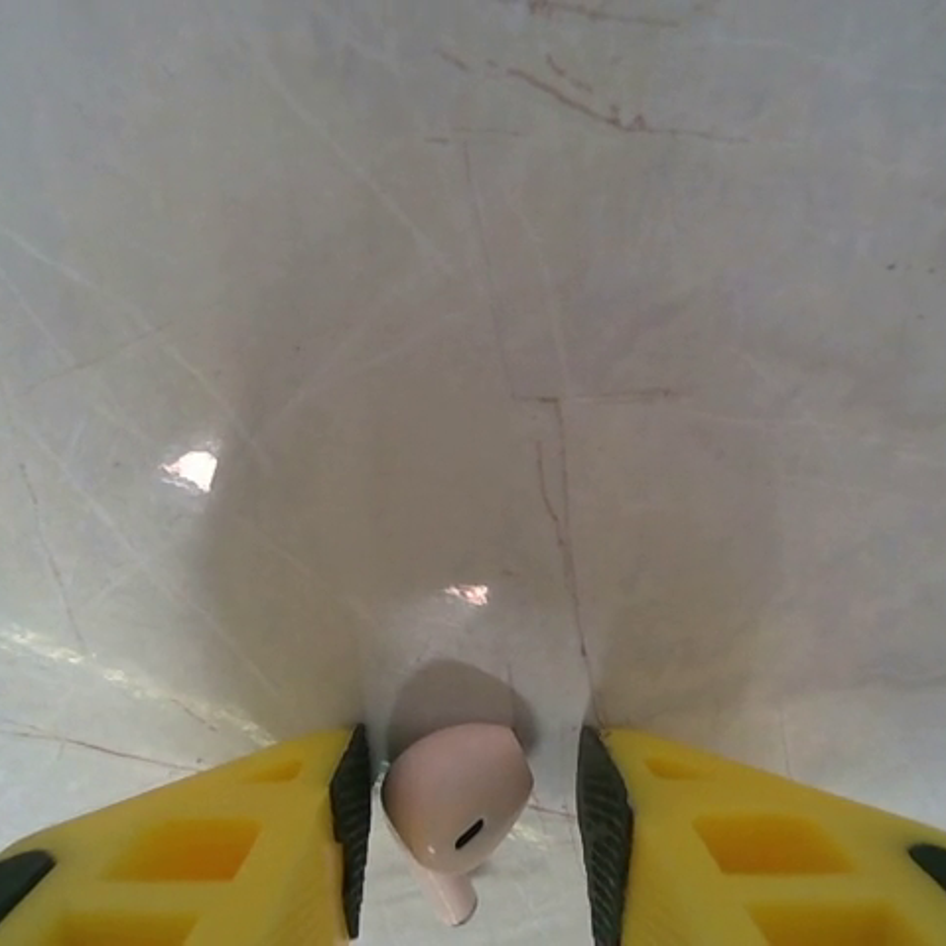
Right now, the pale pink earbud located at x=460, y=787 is 1.0 cm from the gripper tips.
